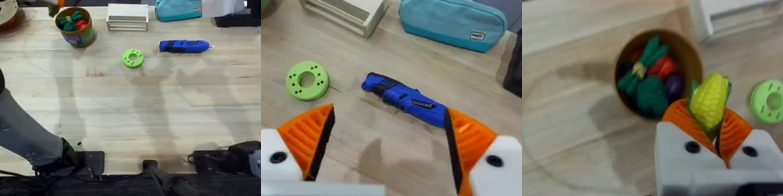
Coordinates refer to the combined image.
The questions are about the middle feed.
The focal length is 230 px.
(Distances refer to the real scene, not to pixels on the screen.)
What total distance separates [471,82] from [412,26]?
187mm

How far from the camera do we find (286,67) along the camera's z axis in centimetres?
50.8

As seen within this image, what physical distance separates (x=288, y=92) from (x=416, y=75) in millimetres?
288

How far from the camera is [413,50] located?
21.34 inches

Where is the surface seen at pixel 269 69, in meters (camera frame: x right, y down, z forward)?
(-0.276, -0.065, 0.505)

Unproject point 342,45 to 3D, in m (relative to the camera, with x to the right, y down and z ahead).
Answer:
(-0.116, -0.124, 0.533)

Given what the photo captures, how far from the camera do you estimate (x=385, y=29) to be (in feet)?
1.814

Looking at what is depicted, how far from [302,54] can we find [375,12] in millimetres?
192

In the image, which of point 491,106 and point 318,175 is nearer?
point 318,175

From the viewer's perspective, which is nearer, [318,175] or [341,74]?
[318,175]

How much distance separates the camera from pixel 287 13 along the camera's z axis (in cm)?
54.6

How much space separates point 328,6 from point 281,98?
0.765 ft

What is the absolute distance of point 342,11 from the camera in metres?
0.528

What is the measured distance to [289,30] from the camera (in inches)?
21.03

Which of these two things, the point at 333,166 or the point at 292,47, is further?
the point at 292,47

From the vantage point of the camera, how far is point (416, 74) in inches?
20.72

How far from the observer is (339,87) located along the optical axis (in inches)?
19.86

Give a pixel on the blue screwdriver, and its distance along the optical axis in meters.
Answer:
(402,99), 0.438 meters
